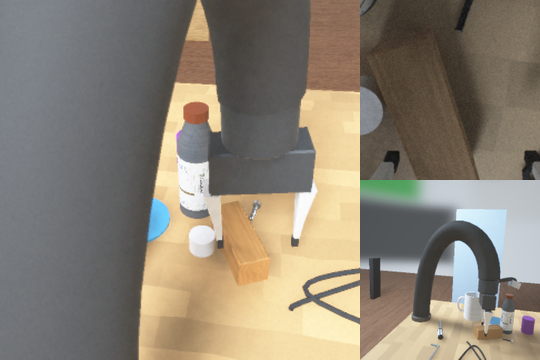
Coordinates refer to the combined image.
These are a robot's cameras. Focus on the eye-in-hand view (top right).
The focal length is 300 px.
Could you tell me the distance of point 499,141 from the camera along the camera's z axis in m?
0.222

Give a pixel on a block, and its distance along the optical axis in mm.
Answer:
(425, 114), 170 mm

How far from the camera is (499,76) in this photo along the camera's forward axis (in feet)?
0.680

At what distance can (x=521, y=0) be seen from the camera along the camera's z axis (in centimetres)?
19.3

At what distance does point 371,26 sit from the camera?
0.191 metres

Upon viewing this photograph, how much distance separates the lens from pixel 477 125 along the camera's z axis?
0.712 ft

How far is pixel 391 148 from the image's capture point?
0.715 ft

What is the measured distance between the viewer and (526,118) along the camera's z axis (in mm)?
218

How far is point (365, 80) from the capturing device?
191mm
